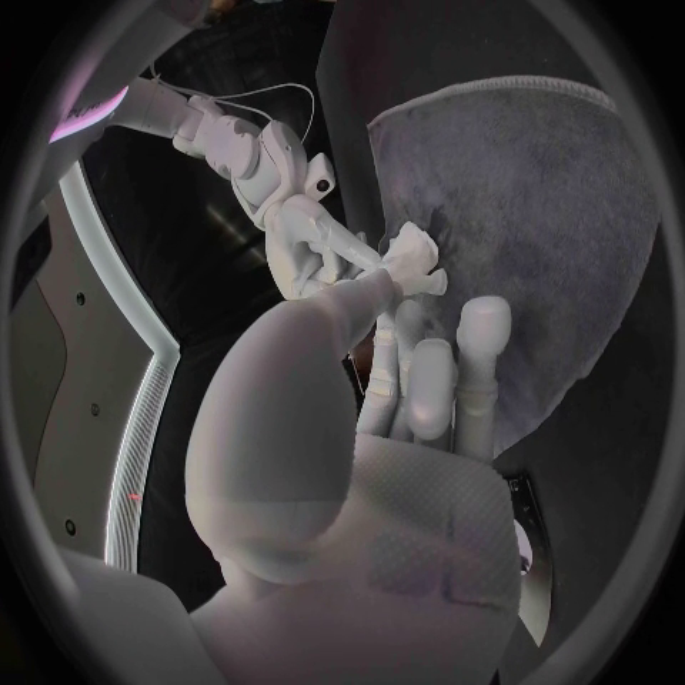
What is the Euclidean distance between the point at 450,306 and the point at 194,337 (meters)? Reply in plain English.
1.763m or so.

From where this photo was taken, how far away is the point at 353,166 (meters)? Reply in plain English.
Around 0.361m.

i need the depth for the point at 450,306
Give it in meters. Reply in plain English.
Maybe 0.185m.

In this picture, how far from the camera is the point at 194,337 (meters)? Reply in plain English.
Close to 1.317m.

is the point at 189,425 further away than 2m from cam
No

